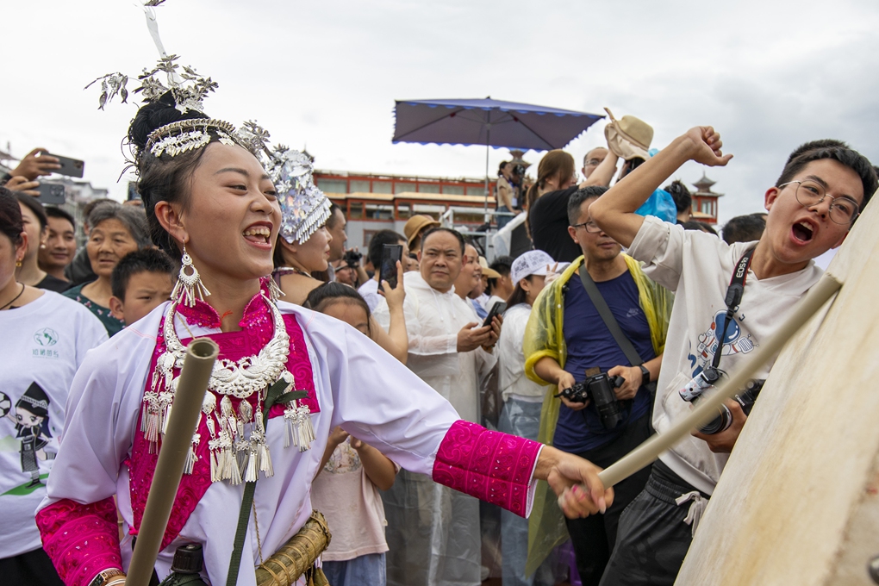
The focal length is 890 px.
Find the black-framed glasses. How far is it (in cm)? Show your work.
Position in the image: (819, 195)
Endpoints: (786, 182), (857, 216)
Size in pixels = sqrt((857 - 786)^2 + (216 - 182)^2) = 79 px
Physical size: about 13.5 cm
Depth = focal length * physical size / size in pixels = 890 * 13.5 / 79 = 152.1 cm
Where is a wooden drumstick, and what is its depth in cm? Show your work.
Position in the image: (724, 387)
Endpoints: (604, 486), (839, 283)
Size in pixels = sqrt((839 - 604)^2 + (486 - 283)^2) = 311 px
Physical size: about 35.5 cm
Depth = focal length * physical size / size in pixels = 890 * 35.5 / 311 = 101.6 cm
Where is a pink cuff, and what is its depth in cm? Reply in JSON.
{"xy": [79, 541], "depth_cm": 125.1}
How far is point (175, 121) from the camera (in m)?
1.432
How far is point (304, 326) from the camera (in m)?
1.410
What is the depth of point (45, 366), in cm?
178.4
